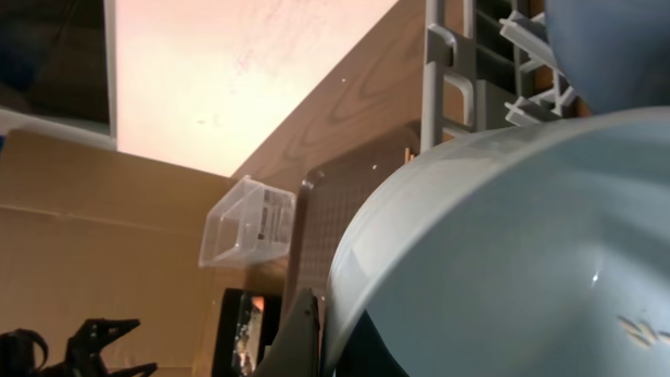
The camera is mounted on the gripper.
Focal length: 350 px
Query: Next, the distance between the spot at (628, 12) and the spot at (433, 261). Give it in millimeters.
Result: 123 millimetres
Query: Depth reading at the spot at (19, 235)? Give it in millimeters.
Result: 919 millimetres
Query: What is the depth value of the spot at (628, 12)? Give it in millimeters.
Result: 136 millimetres
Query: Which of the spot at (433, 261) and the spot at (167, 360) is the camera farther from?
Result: the spot at (167, 360)
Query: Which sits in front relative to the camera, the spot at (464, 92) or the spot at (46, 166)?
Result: the spot at (464, 92)
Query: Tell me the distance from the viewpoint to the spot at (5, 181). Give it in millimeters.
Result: 926 millimetres
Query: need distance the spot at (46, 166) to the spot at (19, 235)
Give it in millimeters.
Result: 195 millimetres
